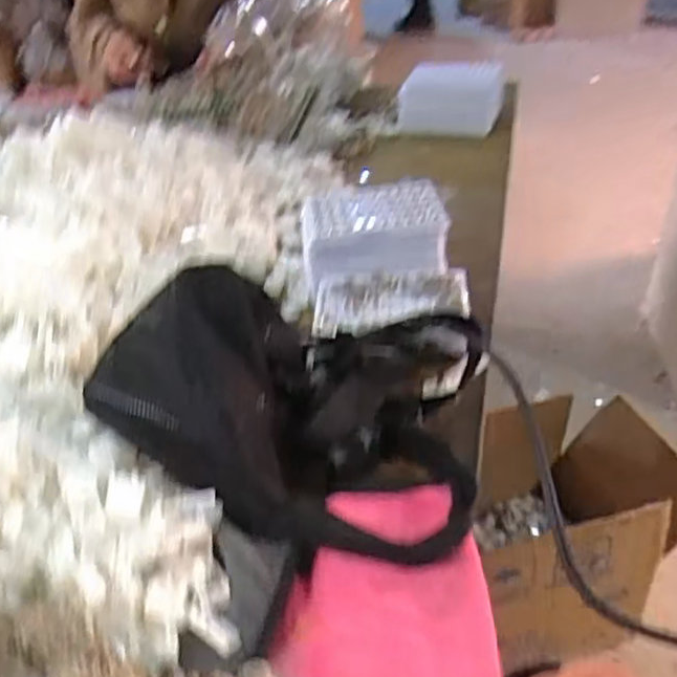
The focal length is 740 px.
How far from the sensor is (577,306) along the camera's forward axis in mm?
2118

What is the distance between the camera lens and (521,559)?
1.00 metres

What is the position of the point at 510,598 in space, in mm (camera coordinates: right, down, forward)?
(236, 357, 990)

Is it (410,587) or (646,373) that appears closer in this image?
(410,587)

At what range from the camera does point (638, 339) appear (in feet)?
6.84

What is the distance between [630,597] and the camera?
1.08 m

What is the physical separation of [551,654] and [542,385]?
101.2 cm

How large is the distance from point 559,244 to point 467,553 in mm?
2292

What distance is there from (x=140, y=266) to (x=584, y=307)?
166.9 cm

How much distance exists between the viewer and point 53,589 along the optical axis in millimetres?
389

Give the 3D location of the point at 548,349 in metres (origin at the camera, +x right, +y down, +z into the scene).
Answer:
(0.556, 0.033, 1.990)

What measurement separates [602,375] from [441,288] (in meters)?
1.42

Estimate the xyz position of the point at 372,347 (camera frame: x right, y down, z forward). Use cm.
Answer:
(2.7, 0.8, 59.7)

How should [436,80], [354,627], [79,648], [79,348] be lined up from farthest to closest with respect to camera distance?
[436,80], [79,348], [354,627], [79,648]

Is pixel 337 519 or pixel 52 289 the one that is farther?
pixel 52 289

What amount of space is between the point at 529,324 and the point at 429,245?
1.39 meters

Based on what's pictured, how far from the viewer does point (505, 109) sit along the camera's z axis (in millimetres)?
1259

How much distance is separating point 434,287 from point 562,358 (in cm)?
140.0

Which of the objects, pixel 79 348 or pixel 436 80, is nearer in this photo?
pixel 79 348

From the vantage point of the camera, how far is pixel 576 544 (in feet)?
3.34

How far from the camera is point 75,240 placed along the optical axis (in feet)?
2.31

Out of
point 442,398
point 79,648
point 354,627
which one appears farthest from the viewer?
point 442,398

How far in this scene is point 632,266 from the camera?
223.8 cm
